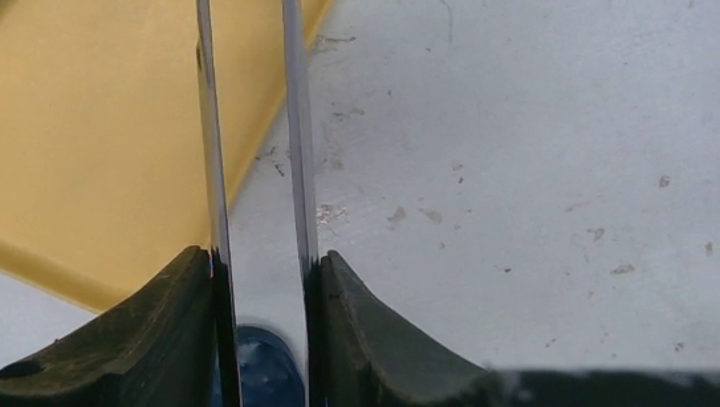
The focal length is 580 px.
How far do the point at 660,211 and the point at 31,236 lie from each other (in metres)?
0.288

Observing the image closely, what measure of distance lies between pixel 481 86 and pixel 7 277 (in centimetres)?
22.8

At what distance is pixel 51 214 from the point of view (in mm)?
236

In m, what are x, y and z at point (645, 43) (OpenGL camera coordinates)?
(0.122, 0.069, -0.263)

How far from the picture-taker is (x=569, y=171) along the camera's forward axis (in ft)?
0.895

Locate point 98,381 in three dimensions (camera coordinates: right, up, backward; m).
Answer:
(-0.029, -0.020, -0.060)

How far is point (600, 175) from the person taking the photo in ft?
0.905

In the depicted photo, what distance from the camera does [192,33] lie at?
226 millimetres

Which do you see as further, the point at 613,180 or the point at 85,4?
the point at 613,180

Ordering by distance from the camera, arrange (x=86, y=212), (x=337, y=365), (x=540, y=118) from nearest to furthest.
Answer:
(x=337, y=365)
(x=86, y=212)
(x=540, y=118)

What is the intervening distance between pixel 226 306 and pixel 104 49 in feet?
0.470

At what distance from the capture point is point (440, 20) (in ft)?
0.804

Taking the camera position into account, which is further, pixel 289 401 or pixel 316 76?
pixel 289 401

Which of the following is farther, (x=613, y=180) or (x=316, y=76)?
(x=613, y=180)

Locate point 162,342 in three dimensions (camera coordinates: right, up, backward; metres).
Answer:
(-0.029, -0.021, -0.082)

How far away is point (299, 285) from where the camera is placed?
26.6 centimetres

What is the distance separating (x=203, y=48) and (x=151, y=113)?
35 mm

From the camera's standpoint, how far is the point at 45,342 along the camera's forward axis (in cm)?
25.3

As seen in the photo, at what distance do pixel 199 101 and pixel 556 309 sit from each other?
19.5 centimetres

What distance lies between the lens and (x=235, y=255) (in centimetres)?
25.7

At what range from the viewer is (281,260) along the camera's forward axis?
26.1 centimetres

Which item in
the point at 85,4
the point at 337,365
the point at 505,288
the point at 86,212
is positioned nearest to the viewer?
the point at 337,365

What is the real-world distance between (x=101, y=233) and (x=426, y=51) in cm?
16.2
